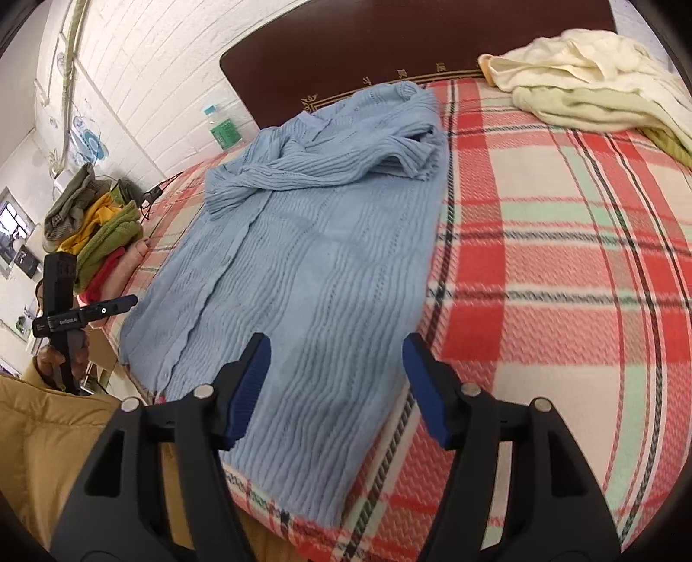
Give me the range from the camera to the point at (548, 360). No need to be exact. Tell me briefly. 100 mm or so.
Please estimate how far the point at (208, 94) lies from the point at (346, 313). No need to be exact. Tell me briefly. 750 mm or so.
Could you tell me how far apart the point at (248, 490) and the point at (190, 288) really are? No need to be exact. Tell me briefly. ~220 mm
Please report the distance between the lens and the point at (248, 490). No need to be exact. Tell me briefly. That's 119 mm.
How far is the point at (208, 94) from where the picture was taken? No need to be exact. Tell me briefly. That's 557 mm.
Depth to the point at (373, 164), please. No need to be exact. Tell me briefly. I'd say 233 mm.
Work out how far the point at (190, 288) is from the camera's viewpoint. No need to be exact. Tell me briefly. I'd say 268 mm.
